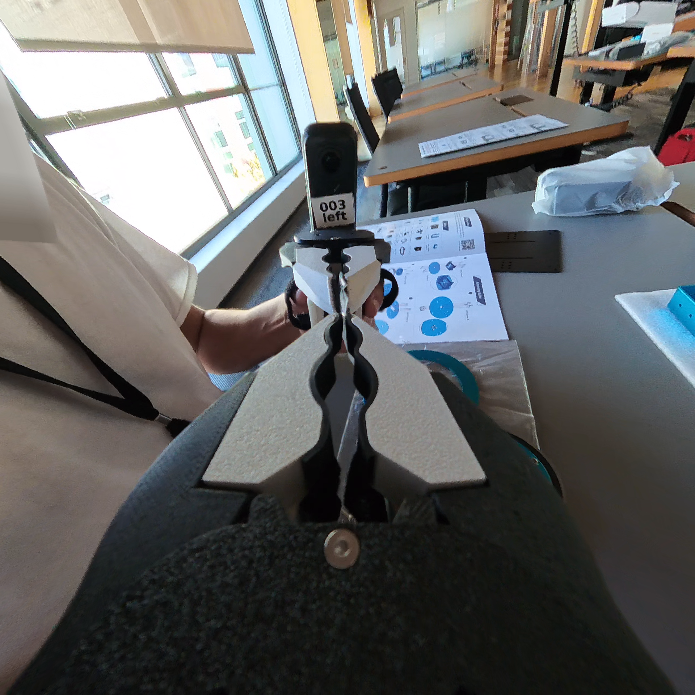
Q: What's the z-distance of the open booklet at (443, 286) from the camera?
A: Approximately 44.5 centimetres
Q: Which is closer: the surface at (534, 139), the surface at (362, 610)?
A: The surface at (362, 610)
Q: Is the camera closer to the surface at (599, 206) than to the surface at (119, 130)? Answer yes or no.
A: Yes
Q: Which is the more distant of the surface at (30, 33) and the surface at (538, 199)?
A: The surface at (30, 33)
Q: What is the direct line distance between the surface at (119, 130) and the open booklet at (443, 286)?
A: Approximately 242.2 centimetres
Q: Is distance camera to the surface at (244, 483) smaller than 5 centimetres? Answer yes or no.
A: No
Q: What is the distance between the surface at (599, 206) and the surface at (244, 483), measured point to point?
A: Approximately 65.1 centimetres
